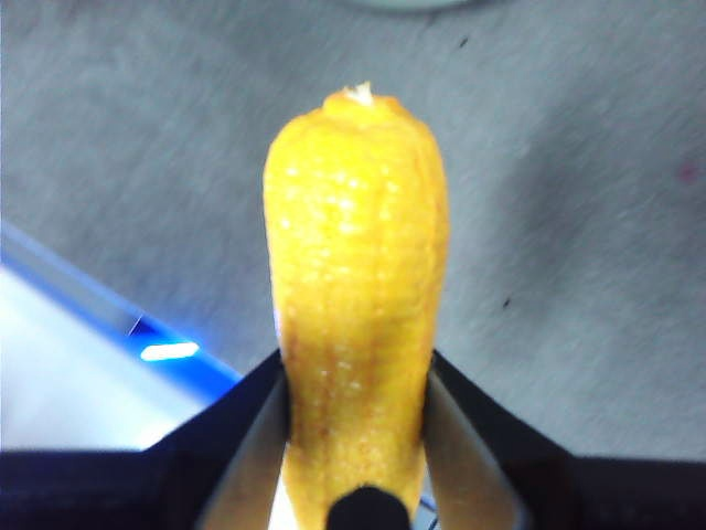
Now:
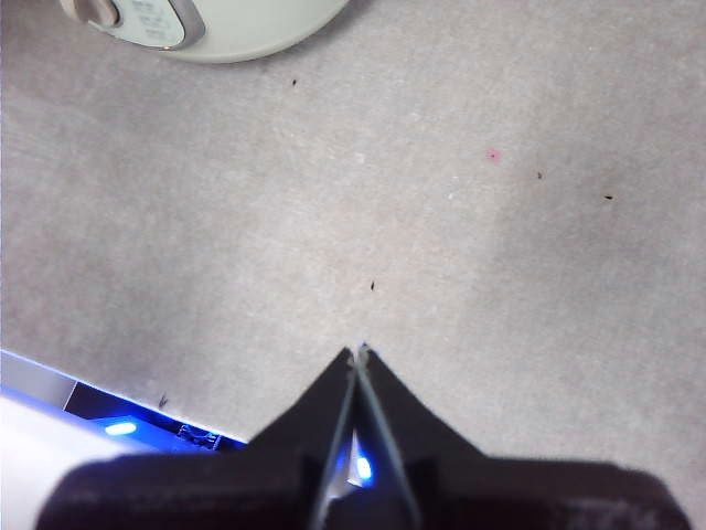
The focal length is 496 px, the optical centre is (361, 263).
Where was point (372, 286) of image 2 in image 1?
[506, 303]
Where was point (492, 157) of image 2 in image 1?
[686, 174]
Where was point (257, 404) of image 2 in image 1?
hidden
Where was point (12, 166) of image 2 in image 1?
[142, 93]
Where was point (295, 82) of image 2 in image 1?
[464, 42]
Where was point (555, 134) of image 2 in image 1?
out of view
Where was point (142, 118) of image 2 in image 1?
[285, 62]
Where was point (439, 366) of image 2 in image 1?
[564, 403]
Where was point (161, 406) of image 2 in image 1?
hidden
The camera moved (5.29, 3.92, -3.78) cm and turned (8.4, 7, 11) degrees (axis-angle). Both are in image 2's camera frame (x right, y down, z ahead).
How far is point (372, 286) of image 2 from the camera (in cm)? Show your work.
In image 1: (506, 303)
Lens distortion: small
Corrected for the turn = (506, 303) rotated by (-8.4, -7, -11) degrees = (456, 352)
Shift in x = 456 - 372 = 84 px
Pixels from centre = 456 - 361 = 95 px
Depth = (focal length * move right - pixels from centre * move ahead) / shift = (496 * 5.29 - 95 * (-3.78)) / 84 = (2623.84 - (-359.1)) / 84 = 2982.94 / 84 = 35.5 cm
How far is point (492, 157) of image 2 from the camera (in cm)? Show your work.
In image 1: (686, 174)
Lens distortion: small
Corrected for the turn = (686, 174) rotated by (-8.4, -7, -11) degrees = (586, 201)
Shift in x = 586 - 492 = 94 px
Pixels from centre = 586 - 361 = 225 px
Depth = (focal length * move right - pixels from centre * move ahead) / shift = (496 * 5.29 - 225 * (-3.78)) / 94 = (2623.84 - (-850.5)) / 94 = 3474.34 / 94 = 37.0 cm
